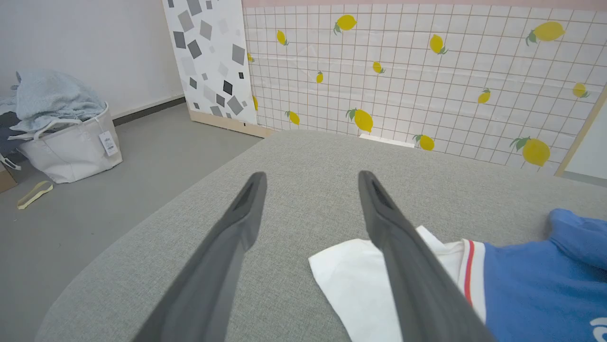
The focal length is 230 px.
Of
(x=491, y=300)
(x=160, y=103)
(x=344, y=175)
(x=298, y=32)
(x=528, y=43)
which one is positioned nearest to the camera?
(x=491, y=300)

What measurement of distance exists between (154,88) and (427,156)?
1884 millimetres

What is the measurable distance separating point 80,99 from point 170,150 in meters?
0.430

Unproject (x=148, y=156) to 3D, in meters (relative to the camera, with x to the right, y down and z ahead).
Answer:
(-0.797, -0.031, 1.208)

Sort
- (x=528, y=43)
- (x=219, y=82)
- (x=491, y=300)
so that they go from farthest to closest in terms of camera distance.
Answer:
1. (x=219, y=82)
2. (x=528, y=43)
3. (x=491, y=300)

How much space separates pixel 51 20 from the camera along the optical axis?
109.3 centimetres

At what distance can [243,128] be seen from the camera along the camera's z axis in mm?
1357

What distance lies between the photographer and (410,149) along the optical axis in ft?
1.399

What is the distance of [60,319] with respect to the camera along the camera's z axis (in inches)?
8.02

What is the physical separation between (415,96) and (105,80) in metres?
1.732

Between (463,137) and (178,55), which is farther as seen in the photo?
(178,55)

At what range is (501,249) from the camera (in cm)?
22.5

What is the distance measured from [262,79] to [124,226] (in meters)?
0.826

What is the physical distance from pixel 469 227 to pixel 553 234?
0.260 ft

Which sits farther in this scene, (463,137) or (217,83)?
(217,83)

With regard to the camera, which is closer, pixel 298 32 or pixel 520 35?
pixel 520 35

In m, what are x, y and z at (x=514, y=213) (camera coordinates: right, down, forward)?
(0.262, 0.063, 0.273)

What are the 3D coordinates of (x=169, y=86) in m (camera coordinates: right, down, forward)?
(-1.002, -0.579, 1.767)

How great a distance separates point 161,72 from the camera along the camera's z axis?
5.528 feet

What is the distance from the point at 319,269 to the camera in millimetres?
226

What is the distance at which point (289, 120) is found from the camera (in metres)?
1.168

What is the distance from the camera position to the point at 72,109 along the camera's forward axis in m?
0.958

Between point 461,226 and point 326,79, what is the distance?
2.744 ft
